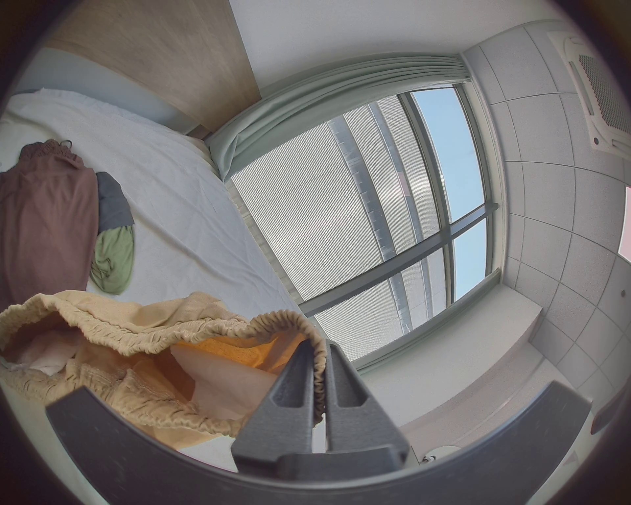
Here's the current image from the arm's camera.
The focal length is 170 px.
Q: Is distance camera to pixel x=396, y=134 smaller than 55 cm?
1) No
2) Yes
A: 1)
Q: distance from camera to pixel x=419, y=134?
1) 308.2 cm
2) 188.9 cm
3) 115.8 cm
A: 3)
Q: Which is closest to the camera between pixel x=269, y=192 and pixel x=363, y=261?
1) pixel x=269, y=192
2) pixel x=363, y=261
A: 1)
